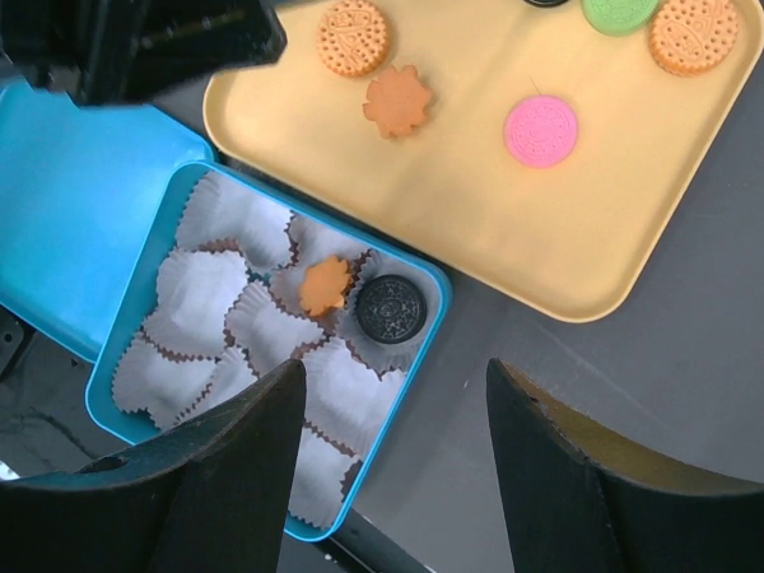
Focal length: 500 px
(1) A horizontal line sweeps down the photo from the top edge. Which of the orange leaf cookie at (400, 97) or the black cookie at (391, 307) does it touch first?
Solution: the orange leaf cookie
(2) A horizontal line sweeps down the photo from the top edge. Which of the black cookie at (391, 307) or the orange leaf cookie at (400, 97) does it touch first?
Solution: the orange leaf cookie
